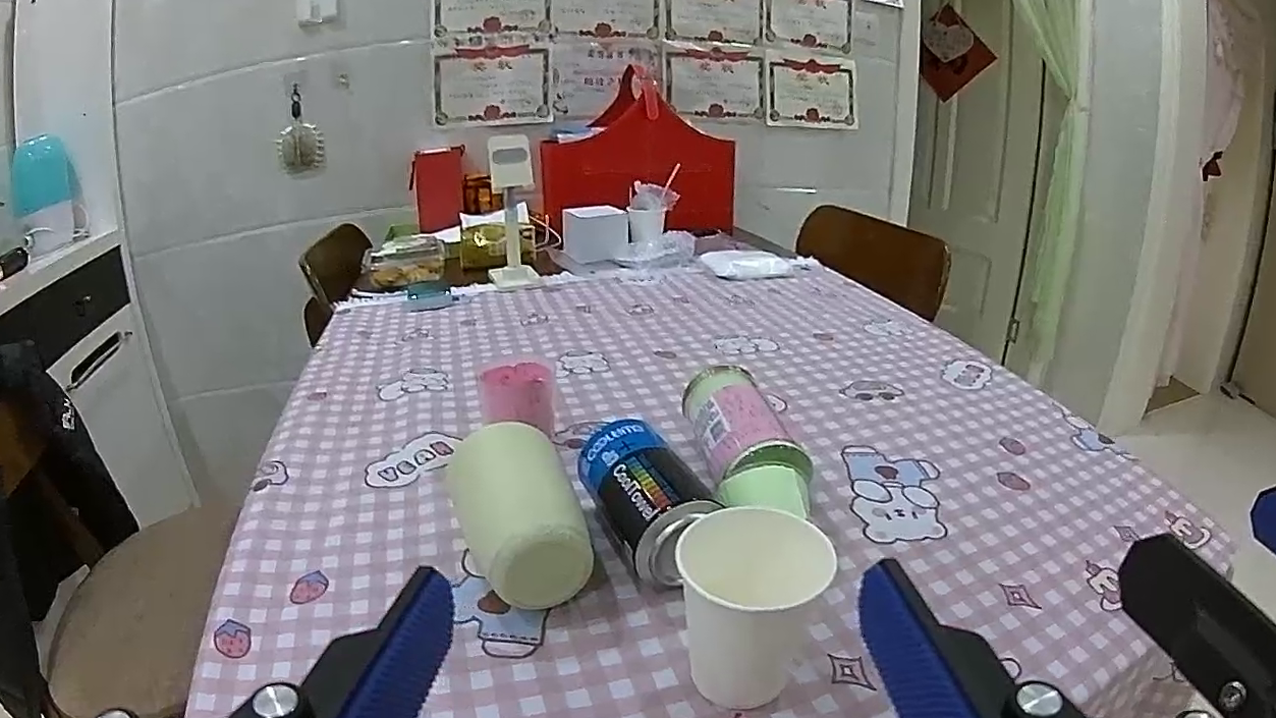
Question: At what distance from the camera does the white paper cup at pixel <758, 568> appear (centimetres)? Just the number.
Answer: 30.6

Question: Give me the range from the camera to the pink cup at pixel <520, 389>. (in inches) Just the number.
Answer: 18.9

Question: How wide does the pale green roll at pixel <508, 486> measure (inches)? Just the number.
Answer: 2.8

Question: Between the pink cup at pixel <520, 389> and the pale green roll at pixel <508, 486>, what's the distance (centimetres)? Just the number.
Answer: 14.3

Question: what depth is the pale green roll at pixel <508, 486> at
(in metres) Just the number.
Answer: 0.352

